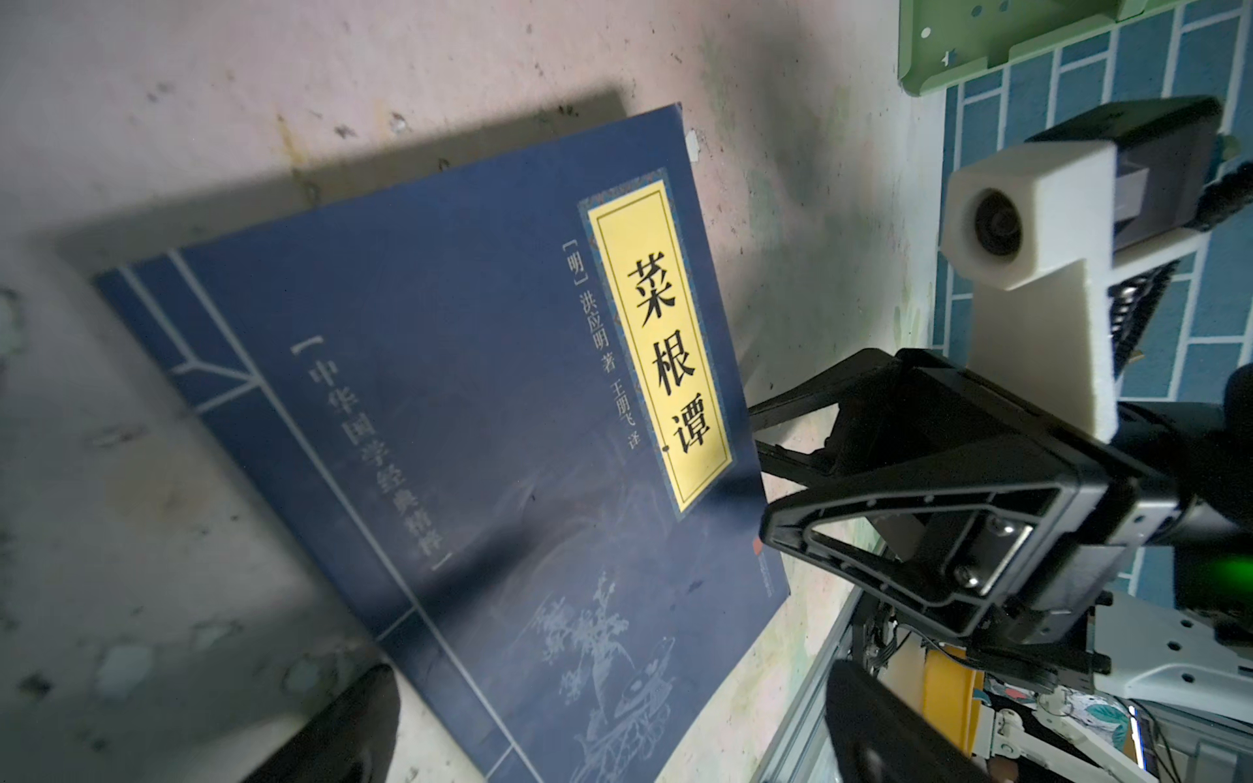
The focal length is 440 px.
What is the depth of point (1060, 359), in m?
0.130
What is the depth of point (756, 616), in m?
0.171
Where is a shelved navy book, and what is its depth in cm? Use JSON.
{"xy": [450, 354], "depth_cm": 8.9}
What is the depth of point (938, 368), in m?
0.167
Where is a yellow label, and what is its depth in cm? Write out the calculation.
Position in the image: (633, 221)
Opposite edges: (624, 195), (709, 485)
Size in pixels = sqrt((709 - 624)^2 + (485 - 195)^2) = 302 px
Real size: about 8.5 cm
Distance = focal length * real size / size in pixels = 440 * 8.5 / 302 = 12.4 cm
